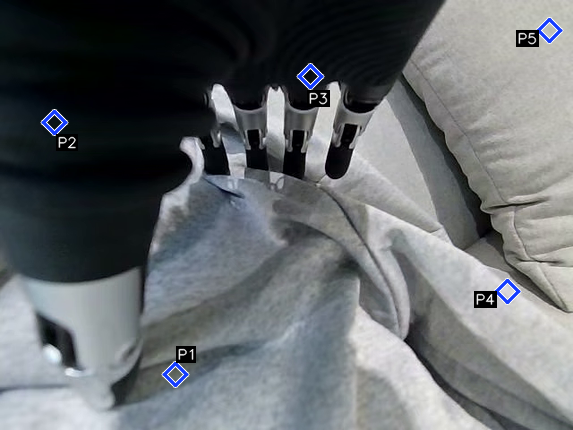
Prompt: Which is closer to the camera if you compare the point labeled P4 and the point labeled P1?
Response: The point labeled P1

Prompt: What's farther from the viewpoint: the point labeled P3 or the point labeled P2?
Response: The point labeled P3

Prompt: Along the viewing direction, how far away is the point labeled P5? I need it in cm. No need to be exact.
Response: 24 centimeters

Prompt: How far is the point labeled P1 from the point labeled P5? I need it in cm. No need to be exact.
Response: 39 centimeters

